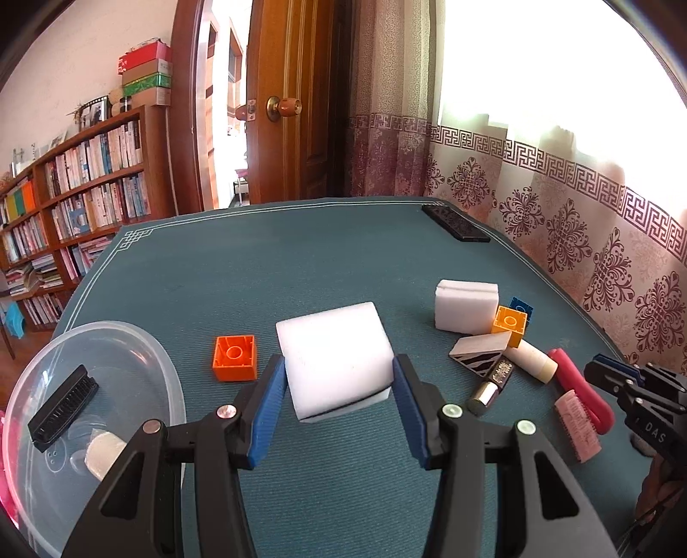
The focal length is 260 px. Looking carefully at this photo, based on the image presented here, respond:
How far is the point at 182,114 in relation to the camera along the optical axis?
850 millimetres

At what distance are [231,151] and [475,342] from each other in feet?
10.974

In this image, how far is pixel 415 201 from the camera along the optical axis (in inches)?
22.65

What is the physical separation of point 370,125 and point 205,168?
0.982 metres

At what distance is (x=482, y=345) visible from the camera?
0.202m

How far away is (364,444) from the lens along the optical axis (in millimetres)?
157

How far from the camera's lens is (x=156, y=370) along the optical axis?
0.520 feet

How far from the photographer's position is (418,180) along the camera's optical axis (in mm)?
662

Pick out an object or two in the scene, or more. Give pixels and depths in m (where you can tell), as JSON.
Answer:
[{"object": "clear plastic bowl", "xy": [168, 378]}, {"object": "teal tablecloth", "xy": [301, 258], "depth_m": 0.340}, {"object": "white sponge block", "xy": [335, 356], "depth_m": 0.119}]

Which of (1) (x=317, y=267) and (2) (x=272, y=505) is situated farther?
(1) (x=317, y=267)

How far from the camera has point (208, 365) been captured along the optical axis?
198 mm

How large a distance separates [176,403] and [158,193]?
115.8 cm

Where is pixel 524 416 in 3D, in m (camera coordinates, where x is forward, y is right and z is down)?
(0.165, 0.159, 0.105)

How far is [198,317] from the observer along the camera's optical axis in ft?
0.789

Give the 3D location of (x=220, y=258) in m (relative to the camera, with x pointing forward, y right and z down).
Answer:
(0.331, -0.160, -0.048)

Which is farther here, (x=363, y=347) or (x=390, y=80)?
(x=390, y=80)

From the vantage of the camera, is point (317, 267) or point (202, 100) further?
point (202, 100)

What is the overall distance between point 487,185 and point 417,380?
64.9 centimetres
